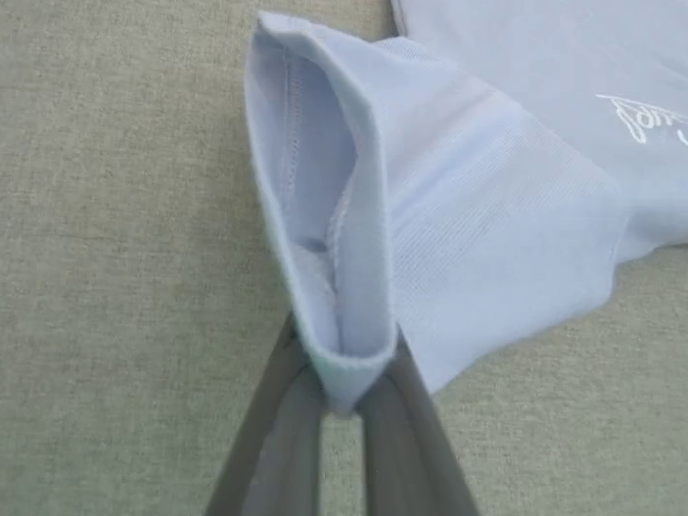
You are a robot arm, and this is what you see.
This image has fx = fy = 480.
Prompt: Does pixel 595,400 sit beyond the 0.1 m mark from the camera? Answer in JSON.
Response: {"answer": true}

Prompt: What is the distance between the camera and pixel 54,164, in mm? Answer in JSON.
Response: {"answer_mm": 169}

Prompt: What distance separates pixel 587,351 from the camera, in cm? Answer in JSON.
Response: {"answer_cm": 20.0}

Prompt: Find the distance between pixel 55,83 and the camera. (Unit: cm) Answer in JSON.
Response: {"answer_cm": 18.1}

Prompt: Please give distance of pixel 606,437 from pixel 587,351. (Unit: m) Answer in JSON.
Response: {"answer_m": 0.033}

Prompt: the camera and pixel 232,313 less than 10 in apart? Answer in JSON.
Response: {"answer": true}

